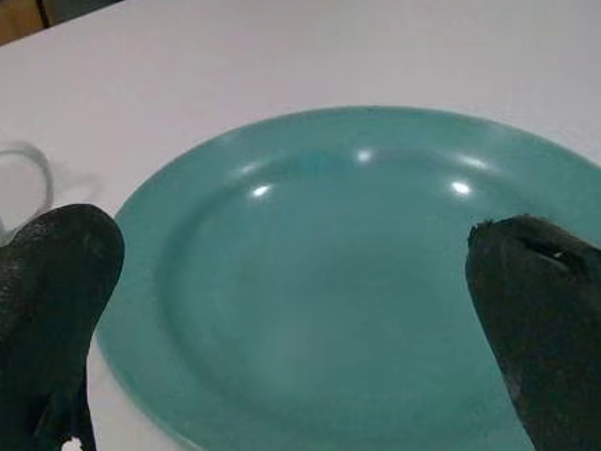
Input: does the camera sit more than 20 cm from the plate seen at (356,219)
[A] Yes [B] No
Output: [A] Yes
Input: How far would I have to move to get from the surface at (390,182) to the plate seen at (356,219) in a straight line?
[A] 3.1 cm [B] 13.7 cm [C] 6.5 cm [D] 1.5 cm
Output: [A] 3.1 cm
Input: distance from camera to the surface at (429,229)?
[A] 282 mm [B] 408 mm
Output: [A] 282 mm
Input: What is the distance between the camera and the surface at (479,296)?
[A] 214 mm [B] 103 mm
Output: [B] 103 mm
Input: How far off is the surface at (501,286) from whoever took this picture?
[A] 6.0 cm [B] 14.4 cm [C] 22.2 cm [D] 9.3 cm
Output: [D] 9.3 cm
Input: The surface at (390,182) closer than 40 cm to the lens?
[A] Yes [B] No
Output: [A] Yes
